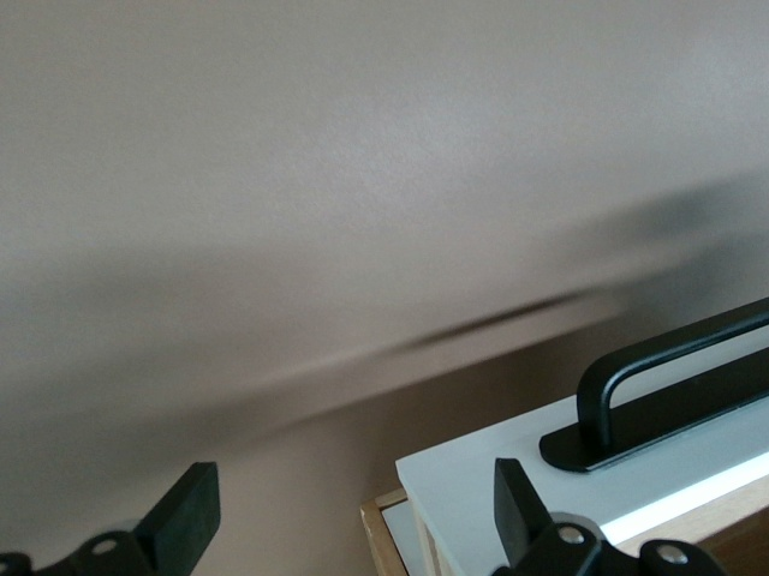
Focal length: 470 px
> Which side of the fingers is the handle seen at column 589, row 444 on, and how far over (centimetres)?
Right by 10.5 cm.
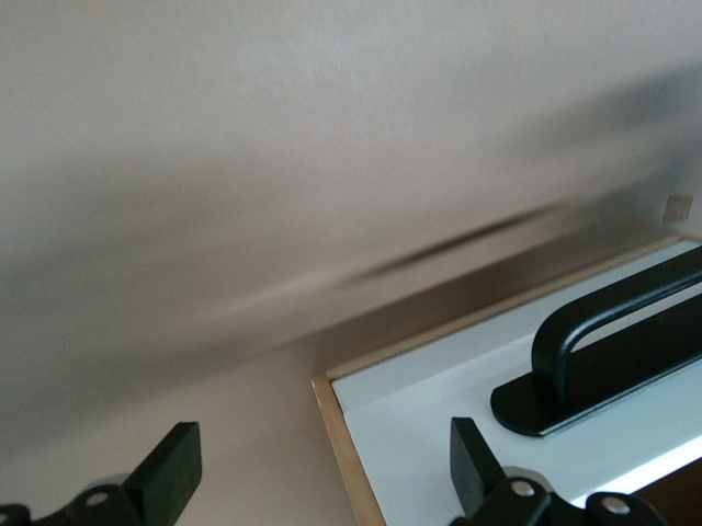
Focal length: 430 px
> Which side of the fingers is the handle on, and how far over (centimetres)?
Right by 16.8 cm.
